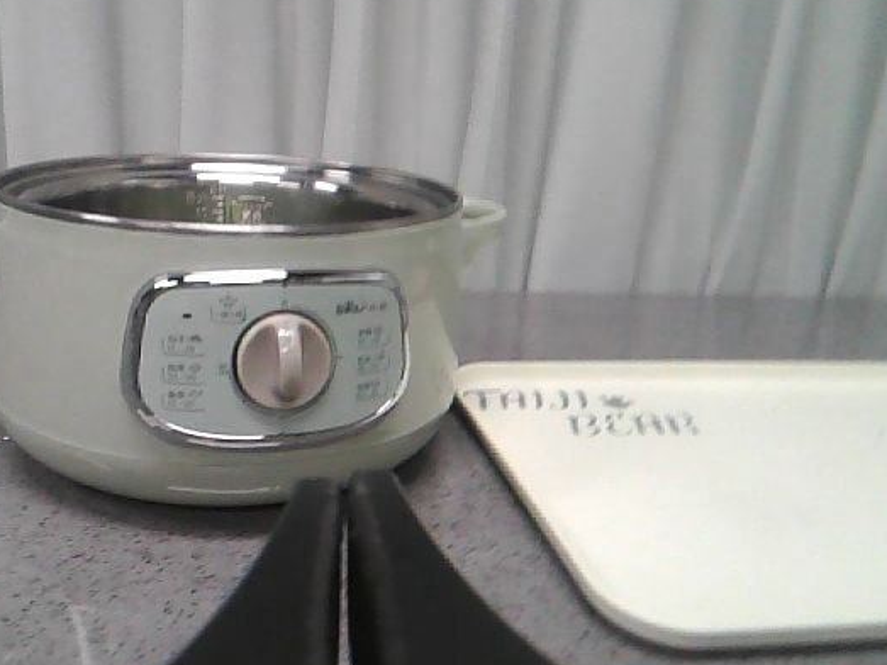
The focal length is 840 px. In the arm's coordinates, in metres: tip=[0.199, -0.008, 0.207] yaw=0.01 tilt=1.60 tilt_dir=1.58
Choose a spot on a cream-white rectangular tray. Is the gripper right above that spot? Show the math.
Cream-white rectangular tray: at (718, 499)
Where the gripper would land: below the image
Gap right in the image: about 0.198 m
Gap up in the image: about 0.254 m
Image right, in the arm's axes = (cos(yaw), sin(yaw)) = (cos(0.01), sin(0.01)) = (1.000, 0.010)
Image up, in the arm's axes = (-sin(yaw), cos(yaw)) = (-0.010, 1.000)
Move = gap right * image right + gap up * image up = 0.198 * (1.000, 0.010) + 0.254 * (-0.010, 1.000) = (0.195, 0.256) m
New position = tip + move = (0.199, -0.008) + (0.195, 0.256) = (0.394, 0.248) m
Distance to move = sqrt(0.195^2 + 0.256^2) = 0.322 m
Lined up (within 0.02 m)? 0.322 >= 0.02, so no
